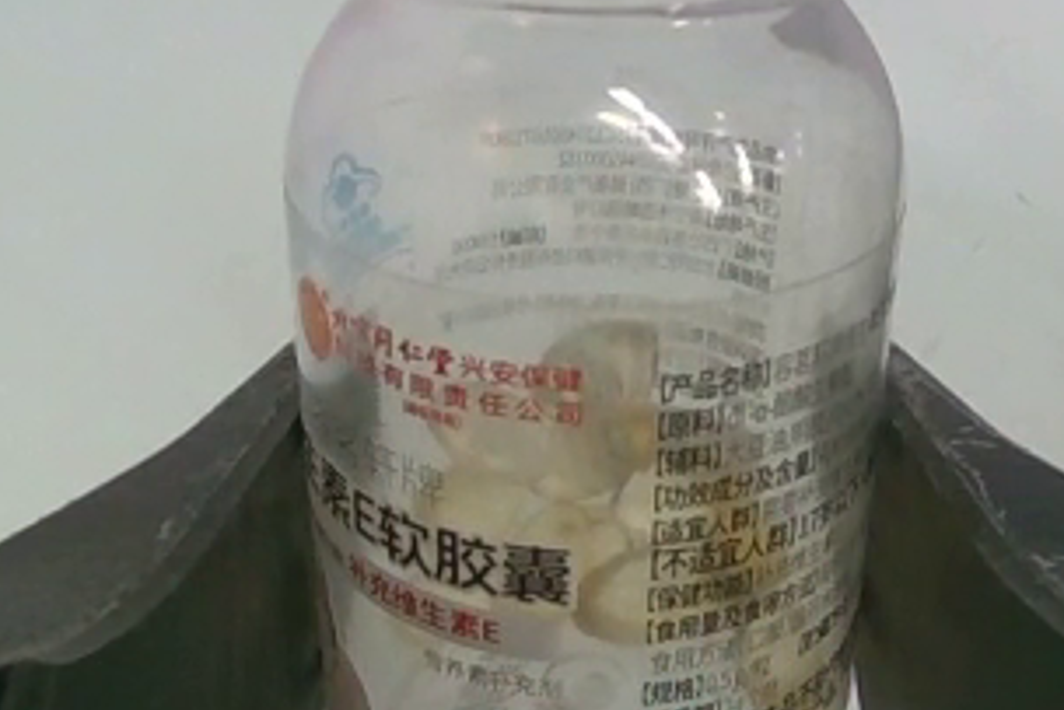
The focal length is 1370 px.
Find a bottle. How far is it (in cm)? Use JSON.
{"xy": [593, 215], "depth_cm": 10.1}
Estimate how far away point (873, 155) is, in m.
0.112
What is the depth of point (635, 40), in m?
0.101
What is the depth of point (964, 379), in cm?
56.2
